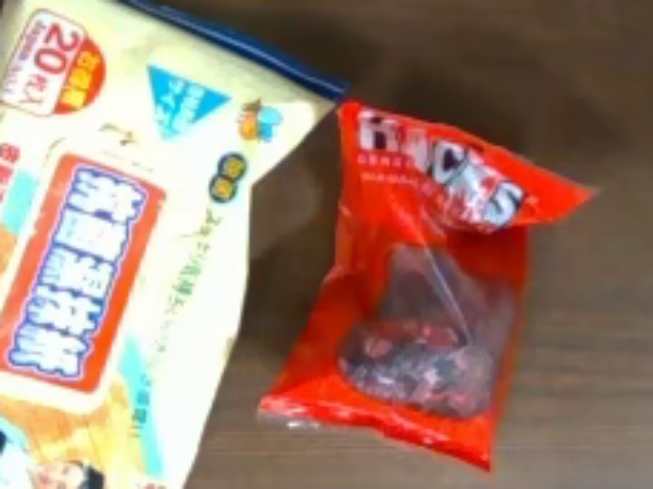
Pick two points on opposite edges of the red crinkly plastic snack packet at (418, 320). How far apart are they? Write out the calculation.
Real size ≈ 12.4 cm
Edge pixels: (387, 436), (469, 136)
Size in pixels = √((469 − 387)² + (436 − 136)²) = 311 px
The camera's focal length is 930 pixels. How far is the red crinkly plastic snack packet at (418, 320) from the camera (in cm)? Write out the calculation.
Depth = focal length × real size / size in pixels = 930 × 12.4 / 311 = 37.1 cm
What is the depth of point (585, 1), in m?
0.44
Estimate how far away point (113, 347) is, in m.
0.35
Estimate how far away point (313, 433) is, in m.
0.40
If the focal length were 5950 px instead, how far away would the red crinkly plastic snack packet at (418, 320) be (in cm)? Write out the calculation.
Depth = focal length × real size / size in pixels = 5950 × 12.4 / 311 = 237.2 cm
